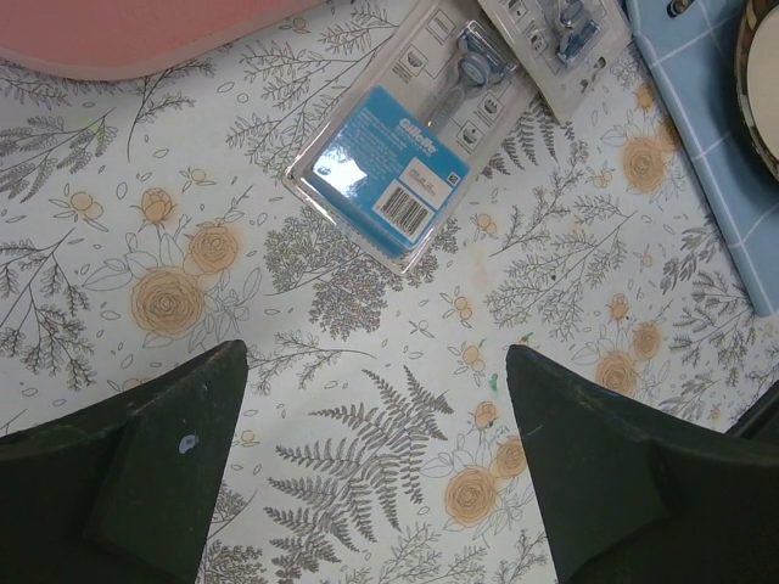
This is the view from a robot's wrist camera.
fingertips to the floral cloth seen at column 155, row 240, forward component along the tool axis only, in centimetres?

Approx. 11.8 centimetres.

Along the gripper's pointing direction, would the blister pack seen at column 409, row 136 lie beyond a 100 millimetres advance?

yes

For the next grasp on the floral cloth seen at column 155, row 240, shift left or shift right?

It's left for the floral cloth seen at column 155, row 240.

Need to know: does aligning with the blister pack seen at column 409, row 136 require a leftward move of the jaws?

no

